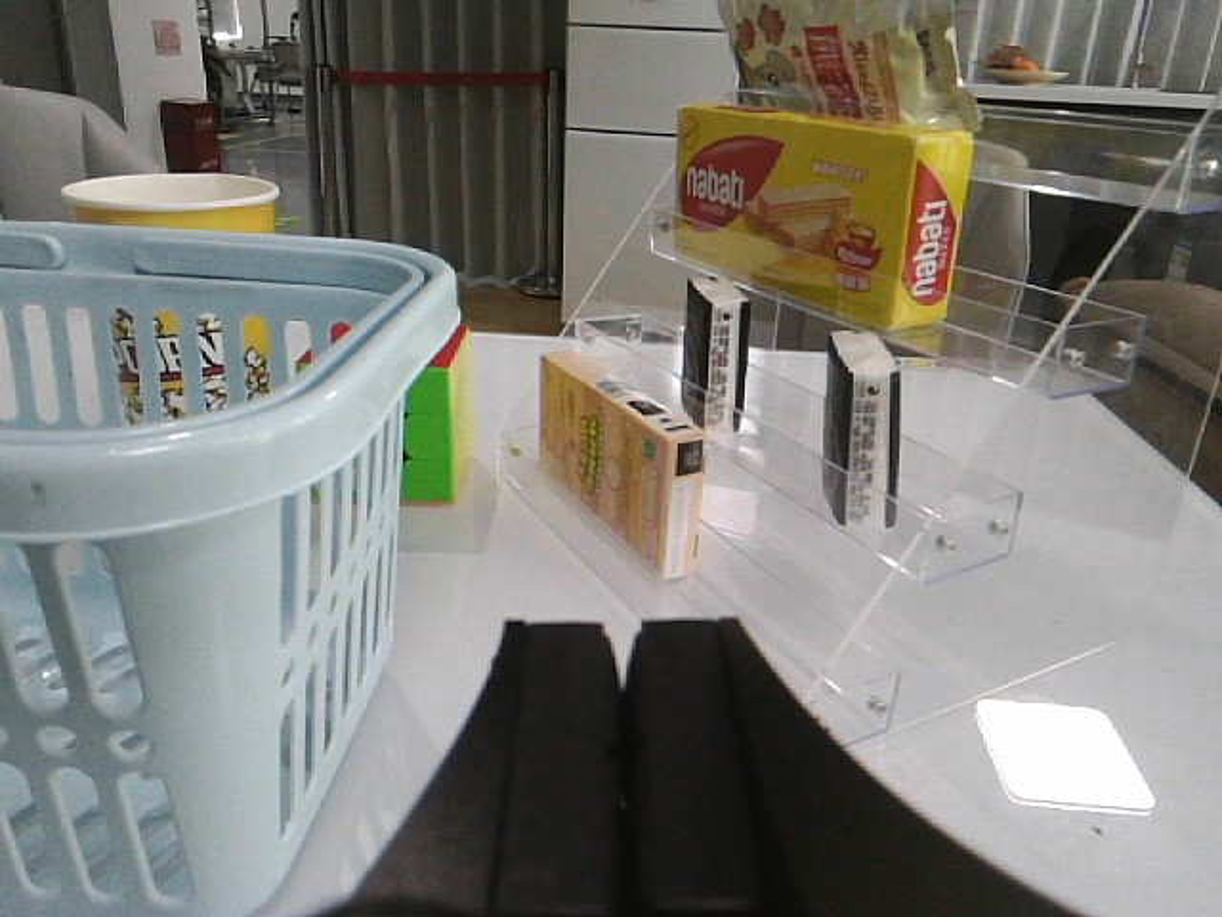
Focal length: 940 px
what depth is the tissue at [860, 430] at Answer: 0.393 m
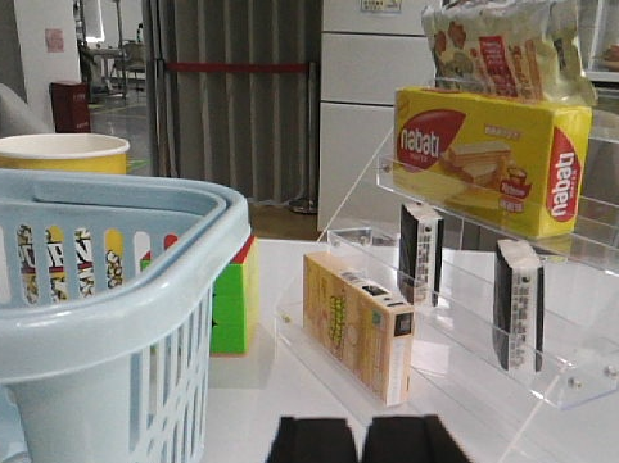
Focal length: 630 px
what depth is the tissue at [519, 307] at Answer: 0.398 m
